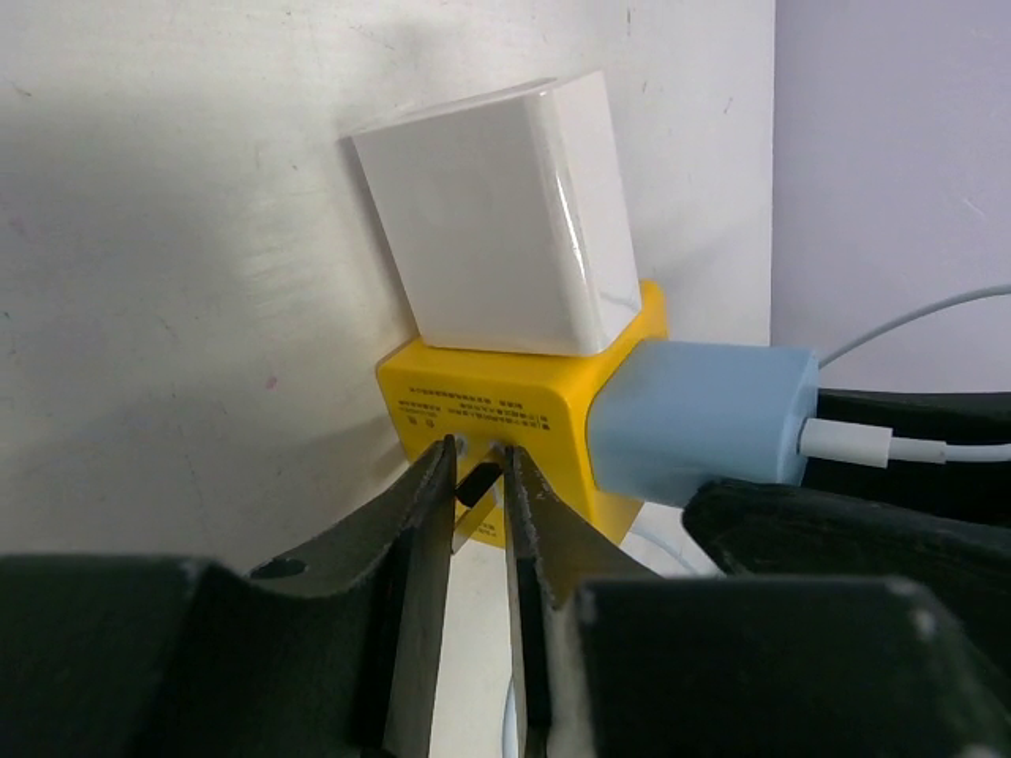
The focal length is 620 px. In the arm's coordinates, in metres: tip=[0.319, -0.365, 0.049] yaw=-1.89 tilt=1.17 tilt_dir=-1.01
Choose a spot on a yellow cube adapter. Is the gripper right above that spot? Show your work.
Yellow cube adapter: pixel (492, 417)
Where the gripper would land: (374, 440)
Gap right in the picture ≈ 0.004 m
Gap up in the picture ≈ 0.009 m
Picture right, in the arm's axes = (cos(yaw), sin(yaw)) = (cos(-1.89), sin(-1.89)) = (-0.314, -0.949)
Picture up, in the arm's axes = (-sin(yaw), cos(yaw)) = (0.949, -0.314)
Move = gap right × picture right + gap up × picture up = 0.004 × (-0.314, -0.949) + 0.009 × (0.949, -0.314) = (0.007, -0.007) m
Goal = tip + move = (0.319, -0.365) + (0.007, -0.007) = (0.326, -0.372) m
Distance to move = √(0.007² + (-0.007)²) = 0.010 m
Lined up (within 0.02 m)? 0.010 < 0.02, so yes
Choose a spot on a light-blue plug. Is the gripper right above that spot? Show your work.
Light-blue plug: pixel (703, 417)
Where the gripper would land: (374, 440)
Gap right in the picture ≈ 0.013 m
Gap up in the picture ≈ 0.013 m
Picture right, in the arm's axes = (cos(yaw), sin(yaw)) = (cos(-1.89), sin(-1.89)) = (-0.314, -0.949)
Picture up, in the arm's axes = (-sin(yaw), cos(yaw)) = (0.949, -0.314)
Move = gap right × picture right + gap up × picture up = 0.013 × (-0.314, -0.949) + 0.013 × (0.949, -0.314) = (0.008, -0.016) m
Goal = tip + move = (0.319, -0.365) + (0.008, -0.016) = (0.327, -0.381) m
Distance to move = √(0.008² + (-0.016)²) = 0.018 m
Lined up (within 0.02 m)? 0.018 < 0.02, so yes
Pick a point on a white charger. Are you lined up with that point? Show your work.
White charger: pixel (498, 213)
Where the gripper would land: (374, 440)
Gap right in the picture ≈ -0.008 m (as if seen from straight overhead; perspective puts the point's pixel right of the landing spot)
Gap up in the picture ≈ 0.055 m
Picture right, in the arm's axes = (cos(yaw), sin(yaw)) = (cos(-1.89), sin(-1.89)) = (-0.314, -0.949)
Picture up, in the arm's axes = (-sin(yaw), cos(yaw)) = (0.949, -0.314)
Move = gap right × picture right + gap up × picture up = -0.008 × (-0.314, -0.949) + 0.055 × (0.949, -0.314) = (0.055, -0.010) m
Goal = tip + move = (0.319, -0.365) + (0.055, -0.010) = (0.374, -0.375) m
Distance to move = √(0.055² + (-0.010)²) = 0.056 m
Lined up (within 0.02 m)? 0.056 ≥ 0.02, so no
